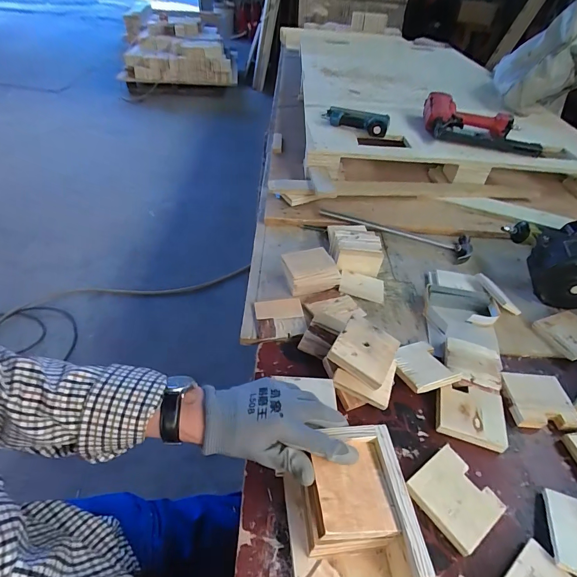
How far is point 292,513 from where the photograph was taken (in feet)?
1.365

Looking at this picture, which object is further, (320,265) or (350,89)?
(350,89)

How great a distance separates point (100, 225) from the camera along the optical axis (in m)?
1.950

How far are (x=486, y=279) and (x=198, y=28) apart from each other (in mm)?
2103

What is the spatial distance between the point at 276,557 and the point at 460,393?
13.59 inches

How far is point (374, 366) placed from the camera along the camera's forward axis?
0.521m

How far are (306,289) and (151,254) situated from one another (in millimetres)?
1437

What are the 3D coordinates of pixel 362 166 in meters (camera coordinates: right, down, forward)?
(0.207, -0.338, 0.983)

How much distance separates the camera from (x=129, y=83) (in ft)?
7.651

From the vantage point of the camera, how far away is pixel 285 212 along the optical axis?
33.96 inches

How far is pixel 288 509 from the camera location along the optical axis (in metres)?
0.420

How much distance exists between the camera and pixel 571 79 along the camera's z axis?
1.236 meters

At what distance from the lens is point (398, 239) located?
0.843m

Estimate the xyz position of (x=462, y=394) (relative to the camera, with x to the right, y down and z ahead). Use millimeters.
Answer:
(268, 163, 543)

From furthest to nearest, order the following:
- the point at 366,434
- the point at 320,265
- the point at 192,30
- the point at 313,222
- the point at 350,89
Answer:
the point at 192,30 → the point at 350,89 → the point at 313,222 → the point at 320,265 → the point at 366,434

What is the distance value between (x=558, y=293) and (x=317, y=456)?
603 mm

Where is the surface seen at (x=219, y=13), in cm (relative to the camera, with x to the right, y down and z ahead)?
(-44.9, -180.2, 231.3)

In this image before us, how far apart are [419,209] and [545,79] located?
2.563ft

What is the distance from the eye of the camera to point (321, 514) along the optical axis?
1.102 feet

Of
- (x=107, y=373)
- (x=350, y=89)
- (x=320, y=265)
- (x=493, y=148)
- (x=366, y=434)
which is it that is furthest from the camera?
(x=350, y=89)

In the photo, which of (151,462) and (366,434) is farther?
(151,462)

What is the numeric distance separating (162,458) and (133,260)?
1.125m

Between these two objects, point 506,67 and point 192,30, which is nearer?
point 506,67
